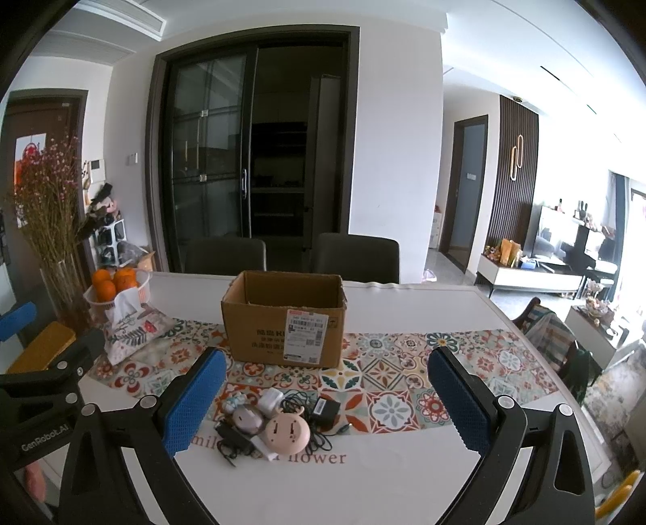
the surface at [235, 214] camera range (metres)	1.7
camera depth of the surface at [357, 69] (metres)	1.2
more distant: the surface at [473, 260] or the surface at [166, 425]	surface at [473, 260]
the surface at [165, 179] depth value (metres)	1.6
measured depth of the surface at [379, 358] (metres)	0.5
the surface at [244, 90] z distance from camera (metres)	1.3
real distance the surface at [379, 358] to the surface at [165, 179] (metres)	2.0
